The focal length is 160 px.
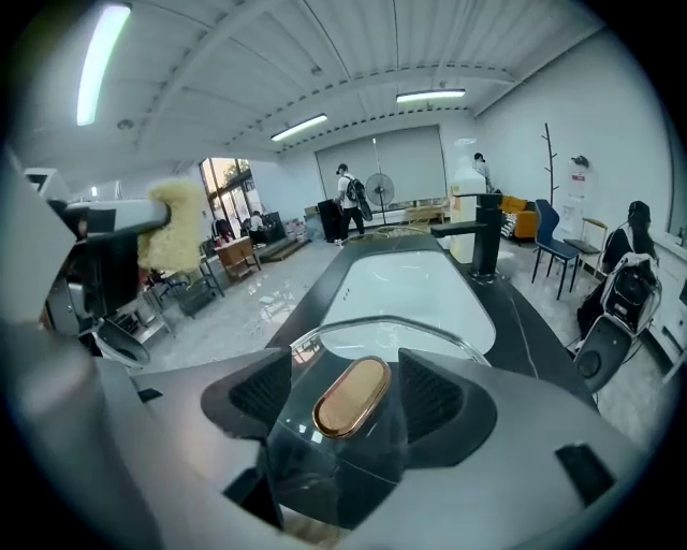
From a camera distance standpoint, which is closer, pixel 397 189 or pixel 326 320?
pixel 326 320

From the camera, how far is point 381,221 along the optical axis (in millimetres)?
4207

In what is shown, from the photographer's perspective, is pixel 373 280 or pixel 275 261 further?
pixel 275 261

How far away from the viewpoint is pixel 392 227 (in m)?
3.824

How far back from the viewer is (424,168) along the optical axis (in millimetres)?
3650

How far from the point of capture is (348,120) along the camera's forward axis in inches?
125.64

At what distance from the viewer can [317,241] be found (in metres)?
4.507

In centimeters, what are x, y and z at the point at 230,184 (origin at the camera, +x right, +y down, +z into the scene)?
(-398.3, -307.8, 463.2)

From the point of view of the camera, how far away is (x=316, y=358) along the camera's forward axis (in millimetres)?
231

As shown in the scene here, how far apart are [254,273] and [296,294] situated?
1.691 m

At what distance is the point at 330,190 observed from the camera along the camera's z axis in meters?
4.595

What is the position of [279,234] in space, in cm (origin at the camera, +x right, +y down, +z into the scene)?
(-197.1, -113.9, 476.8)

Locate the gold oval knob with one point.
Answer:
(350, 393)

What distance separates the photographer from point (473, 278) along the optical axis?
30.6cm

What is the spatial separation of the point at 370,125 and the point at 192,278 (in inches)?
212.34

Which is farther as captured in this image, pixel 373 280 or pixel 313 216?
pixel 313 216

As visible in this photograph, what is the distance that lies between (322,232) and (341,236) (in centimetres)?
89.8

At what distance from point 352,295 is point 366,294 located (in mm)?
35
